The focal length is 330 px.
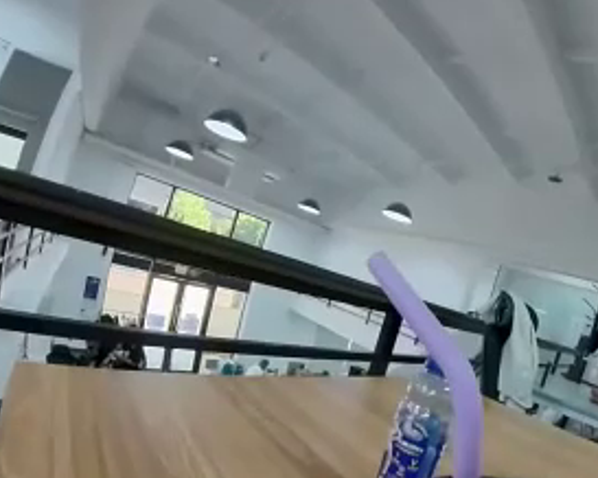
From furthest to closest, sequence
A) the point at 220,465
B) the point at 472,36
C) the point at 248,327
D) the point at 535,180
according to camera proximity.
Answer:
1. the point at 248,327
2. the point at 535,180
3. the point at 472,36
4. the point at 220,465

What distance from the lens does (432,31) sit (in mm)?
3389

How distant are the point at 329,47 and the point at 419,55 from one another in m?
1.191

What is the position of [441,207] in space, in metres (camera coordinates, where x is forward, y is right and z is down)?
(5.974, 2.575, -0.689)

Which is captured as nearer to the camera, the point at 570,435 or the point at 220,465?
the point at 220,465

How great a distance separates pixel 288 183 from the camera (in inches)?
304.19

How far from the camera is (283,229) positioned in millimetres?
8838

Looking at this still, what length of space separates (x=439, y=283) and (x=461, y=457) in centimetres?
590.8

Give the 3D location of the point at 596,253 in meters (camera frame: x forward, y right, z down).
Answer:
(3.584, 4.252, -0.028)

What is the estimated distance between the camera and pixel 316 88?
5.162 metres

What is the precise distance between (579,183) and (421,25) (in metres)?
3.360

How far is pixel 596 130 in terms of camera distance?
9.696 feet

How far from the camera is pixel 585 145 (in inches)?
126.88

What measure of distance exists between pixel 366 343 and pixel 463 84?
4.335 meters

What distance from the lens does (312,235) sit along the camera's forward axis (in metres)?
8.173

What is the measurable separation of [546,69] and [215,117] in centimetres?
352.2

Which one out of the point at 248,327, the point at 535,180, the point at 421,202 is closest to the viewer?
the point at 535,180

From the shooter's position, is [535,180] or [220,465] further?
[535,180]

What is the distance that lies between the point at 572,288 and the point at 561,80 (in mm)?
3049

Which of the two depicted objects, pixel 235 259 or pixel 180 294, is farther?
pixel 180 294

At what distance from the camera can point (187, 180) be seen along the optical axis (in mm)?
7444

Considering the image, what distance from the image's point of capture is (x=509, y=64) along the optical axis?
10.214 feet

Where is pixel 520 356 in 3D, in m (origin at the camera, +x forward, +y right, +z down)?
(1.006, 0.812, 0.432)
